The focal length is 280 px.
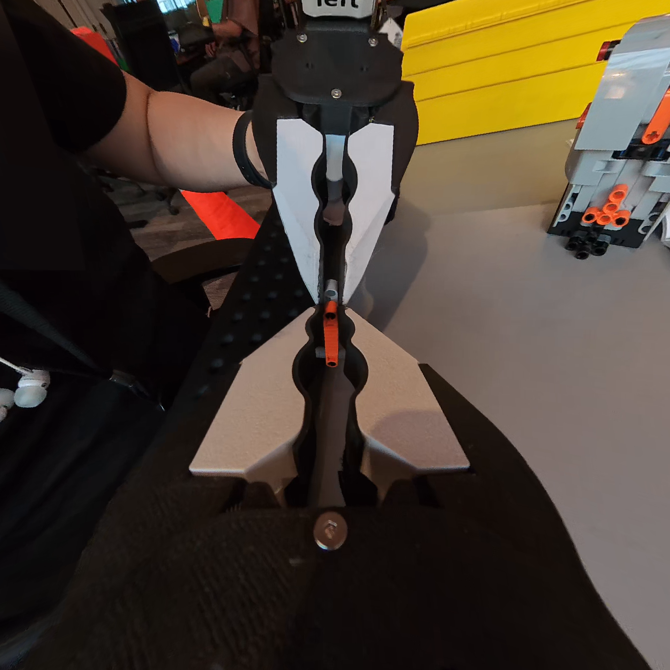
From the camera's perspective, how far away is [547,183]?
10.66 inches

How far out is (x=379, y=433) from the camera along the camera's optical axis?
7.2 centimetres

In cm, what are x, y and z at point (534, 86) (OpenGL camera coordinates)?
(22.0, 27.5, -31.0)

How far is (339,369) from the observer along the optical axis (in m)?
0.195

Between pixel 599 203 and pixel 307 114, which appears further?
pixel 599 203

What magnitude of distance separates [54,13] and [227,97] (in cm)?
422.8

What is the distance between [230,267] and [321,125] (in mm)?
338

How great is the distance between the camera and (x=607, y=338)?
169 millimetres

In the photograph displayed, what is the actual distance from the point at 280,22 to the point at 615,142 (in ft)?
11.774

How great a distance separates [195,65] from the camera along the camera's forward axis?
2372 millimetres

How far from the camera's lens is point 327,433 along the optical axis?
0.170 metres

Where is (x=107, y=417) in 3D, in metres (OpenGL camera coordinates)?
(-0.156, -0.057, -0.193)

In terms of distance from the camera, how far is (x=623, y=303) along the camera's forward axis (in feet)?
0.590

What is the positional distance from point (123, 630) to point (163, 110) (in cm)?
40.6

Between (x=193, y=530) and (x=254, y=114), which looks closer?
(x=193, y=530)

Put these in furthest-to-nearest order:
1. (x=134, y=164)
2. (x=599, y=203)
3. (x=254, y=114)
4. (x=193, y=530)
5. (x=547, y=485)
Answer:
(x=134, y=164)
(x=599, y=203)
(x=254, y=114)
(x=547, y=485)
(x=193, y=530)

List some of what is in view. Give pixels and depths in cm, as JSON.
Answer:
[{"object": "thin orange connector", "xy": [329, 335], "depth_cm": 14.3}, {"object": "grey table", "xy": [507, 344], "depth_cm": 18.0}]

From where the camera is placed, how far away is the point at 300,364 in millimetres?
97
